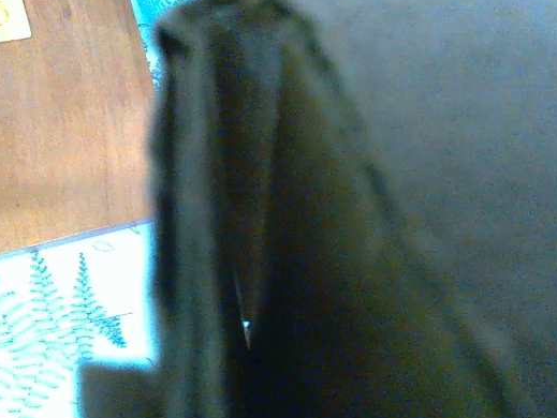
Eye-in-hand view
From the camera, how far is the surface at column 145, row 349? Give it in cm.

Around 19.4 cm.

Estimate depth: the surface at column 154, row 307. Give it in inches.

I'd say 7.6 in.

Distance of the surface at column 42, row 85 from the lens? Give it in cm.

Close to 18.3 cm.

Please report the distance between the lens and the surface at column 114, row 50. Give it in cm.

It's about 19.4 cm away.

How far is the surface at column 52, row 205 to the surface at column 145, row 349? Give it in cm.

I'd say 7.9 cm.

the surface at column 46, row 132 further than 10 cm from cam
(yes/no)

Yes.

